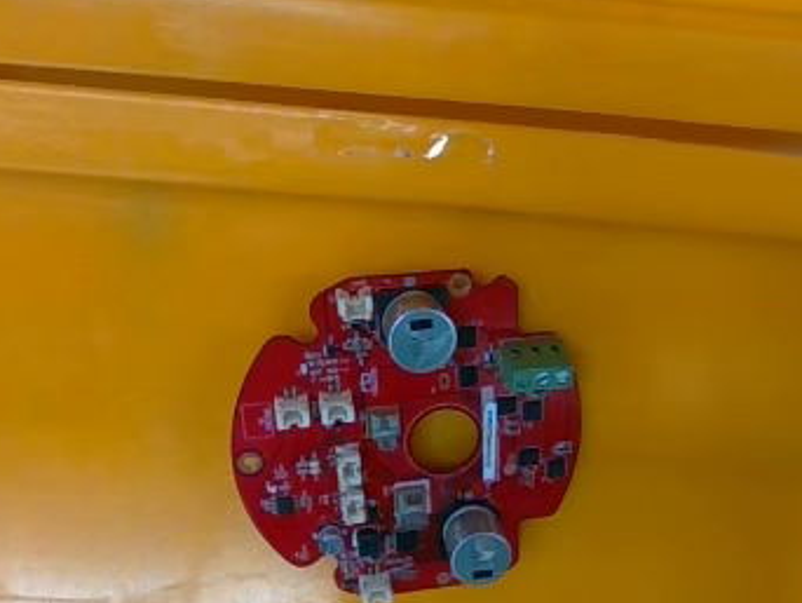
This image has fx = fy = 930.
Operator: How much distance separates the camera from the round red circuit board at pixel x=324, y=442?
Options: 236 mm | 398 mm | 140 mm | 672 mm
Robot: 236 mm
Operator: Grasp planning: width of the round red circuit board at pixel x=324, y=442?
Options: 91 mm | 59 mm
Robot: 91 mm
